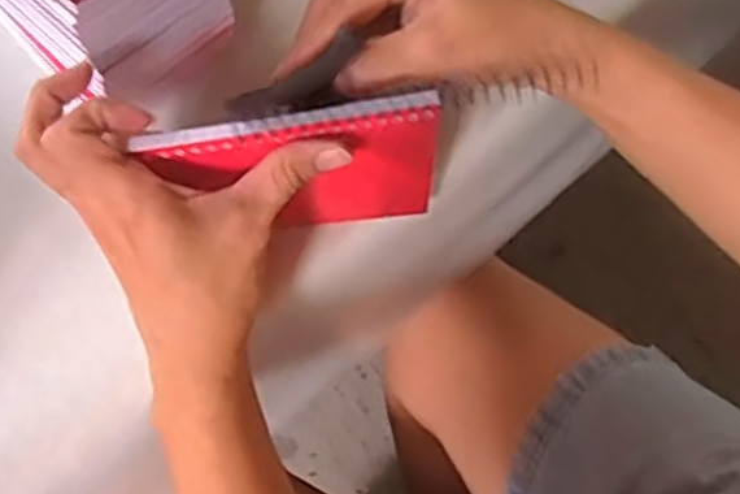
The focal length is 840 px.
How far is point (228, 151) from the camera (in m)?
0.358
